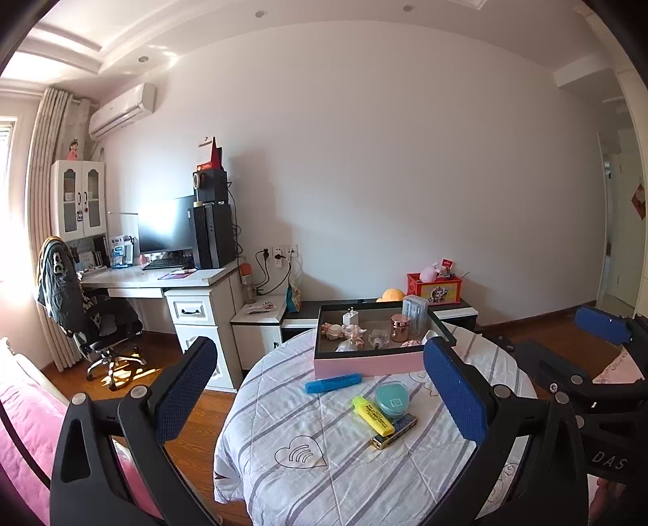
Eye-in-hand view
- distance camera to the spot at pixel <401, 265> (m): 1.6
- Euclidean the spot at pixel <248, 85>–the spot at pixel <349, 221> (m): 1.3
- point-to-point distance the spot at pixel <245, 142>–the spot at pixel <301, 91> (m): 0.5
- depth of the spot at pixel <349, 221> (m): 1.6
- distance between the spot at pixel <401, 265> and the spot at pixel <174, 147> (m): 1.9
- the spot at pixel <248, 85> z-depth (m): 1.4
